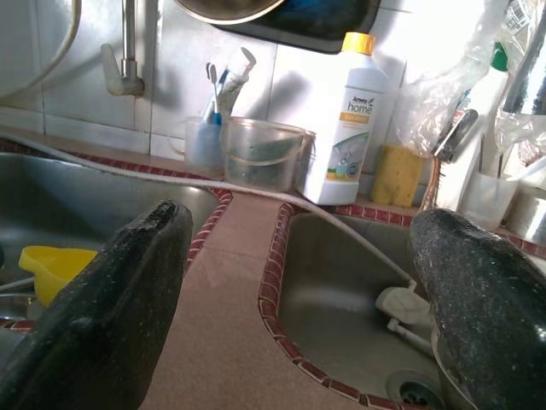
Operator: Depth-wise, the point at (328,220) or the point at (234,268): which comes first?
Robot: the point at (234,268)
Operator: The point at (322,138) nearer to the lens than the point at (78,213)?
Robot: yep
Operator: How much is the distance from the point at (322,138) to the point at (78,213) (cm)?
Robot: about 39.0 cm
